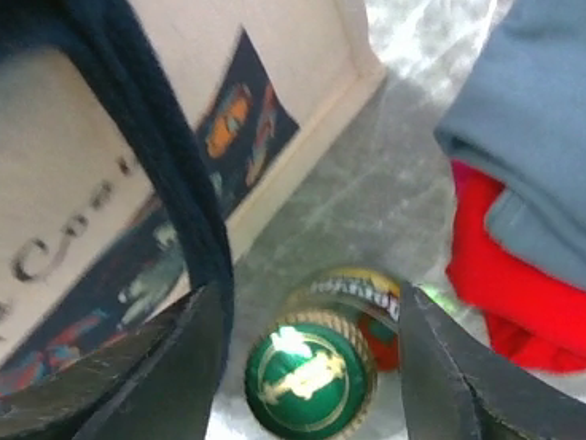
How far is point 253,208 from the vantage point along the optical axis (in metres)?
0.307

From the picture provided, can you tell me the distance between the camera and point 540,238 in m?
0.254

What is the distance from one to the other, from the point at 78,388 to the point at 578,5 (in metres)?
0.262

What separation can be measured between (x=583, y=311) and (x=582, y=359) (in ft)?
0.114

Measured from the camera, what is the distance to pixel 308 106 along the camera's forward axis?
0.293 metres

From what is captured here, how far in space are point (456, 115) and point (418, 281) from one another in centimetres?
8.9

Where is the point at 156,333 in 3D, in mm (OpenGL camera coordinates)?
(-24, -20, -111)

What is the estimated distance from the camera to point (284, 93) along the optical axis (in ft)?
0.827

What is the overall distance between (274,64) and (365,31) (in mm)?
84

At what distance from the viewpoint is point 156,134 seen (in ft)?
0.363

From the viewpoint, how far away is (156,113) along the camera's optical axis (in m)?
0.107

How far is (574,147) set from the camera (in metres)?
0.250

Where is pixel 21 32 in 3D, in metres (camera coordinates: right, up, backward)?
(-0.033, 0.023, -0.078)

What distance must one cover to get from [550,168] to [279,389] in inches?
6.71

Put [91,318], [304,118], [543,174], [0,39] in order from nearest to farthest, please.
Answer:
[0,39], [91,318], [543,174], [304,118]

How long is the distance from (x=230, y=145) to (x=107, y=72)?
4.75 inches

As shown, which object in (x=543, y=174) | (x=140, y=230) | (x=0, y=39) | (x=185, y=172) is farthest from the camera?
(x=543, y=174)

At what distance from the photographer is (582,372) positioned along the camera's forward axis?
288 millimetres

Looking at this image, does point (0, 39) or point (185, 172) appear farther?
point (185, 172)

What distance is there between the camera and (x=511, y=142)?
0.249 meters

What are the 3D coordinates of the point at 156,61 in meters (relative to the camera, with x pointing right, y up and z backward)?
(-0.022, 0.026, -0.103)
